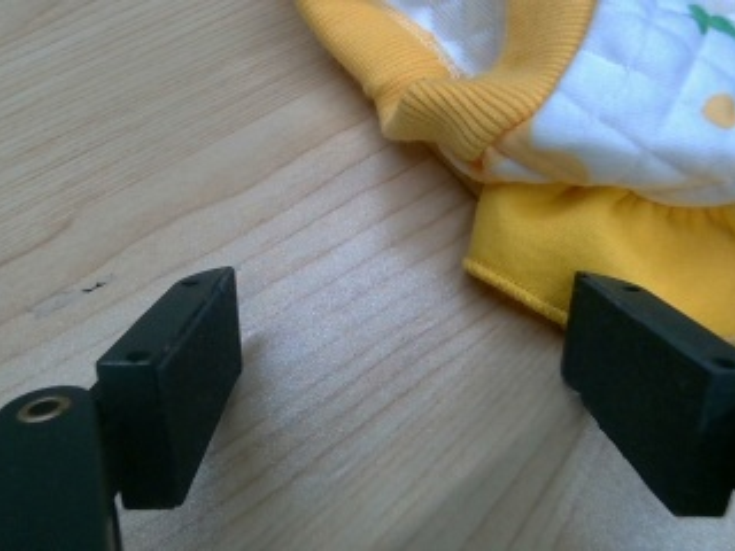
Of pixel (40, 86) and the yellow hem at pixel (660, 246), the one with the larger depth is pixel (40, 86).
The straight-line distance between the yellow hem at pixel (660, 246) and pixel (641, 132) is 2.1 cm.
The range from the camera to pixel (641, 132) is 9.2 cm.
